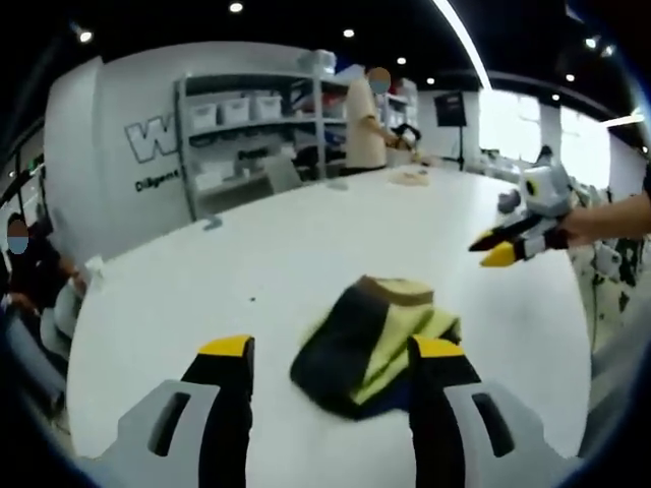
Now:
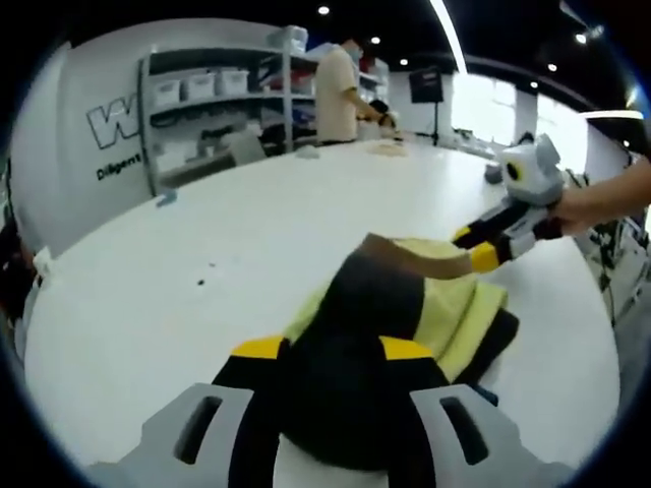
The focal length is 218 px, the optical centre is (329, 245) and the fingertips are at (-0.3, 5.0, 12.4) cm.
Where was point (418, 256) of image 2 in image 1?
[390, 292]
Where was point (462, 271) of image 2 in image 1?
[422, 302]
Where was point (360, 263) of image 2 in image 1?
[354, 294]
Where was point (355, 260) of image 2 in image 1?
[351, 291]
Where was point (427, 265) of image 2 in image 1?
[395, 297]
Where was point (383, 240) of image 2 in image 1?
[371, 280]
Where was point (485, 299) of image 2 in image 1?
[436, 323]
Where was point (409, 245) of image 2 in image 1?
[388, 284]
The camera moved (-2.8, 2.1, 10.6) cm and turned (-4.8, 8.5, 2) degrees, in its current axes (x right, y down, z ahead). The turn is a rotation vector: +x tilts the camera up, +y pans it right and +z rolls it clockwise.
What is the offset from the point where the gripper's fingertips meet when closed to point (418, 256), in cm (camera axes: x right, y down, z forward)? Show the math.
In image 1: (390, 292)
Lens distortion: small
Corrected for the turn = (390, 292) rotated by (4.8, -8.5, -2) degrees = (357, 271)
Parallax in x = 357 - 418 = -61 px
Pixels from centre = 357 - 329 = 28 px
Depth = (focal length * move right - pixels from centre * move ahead) / parallax = (218 * (-2.8) - 28 * 10.6) / (-61) = (-610.4 - 296.8) / (-61) = -907.2 / (-61) = 14.9 cm
Right of the camera ≈ 6.4 cm
Down from the camera ≈ 0.8 cm
Offset = (right, down, depth) - fingertips = (6.4, 0.8, 14.9) - (-0.3, 5.0, 12.4) = (6.7, -4.2, 2.5) cm
If I closed now, would that point be between the fingertips? no
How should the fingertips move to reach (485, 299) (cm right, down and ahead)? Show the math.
In image 1: (436, 323)
Lens distortion: too large to triangulate
Depth ≈ 13.9 cm
Right of the camera ≈ 12.6 cm
Down from the camera ≈ 4.4 cm
Offset = (right, down, depth) - fingertips = (12.6, 4.4, 13.9) - (-0.3, 5.0, 12.4) = (12.9, -0.6, 1.5) cm
If I closed now, would that point be between the fingertips? no
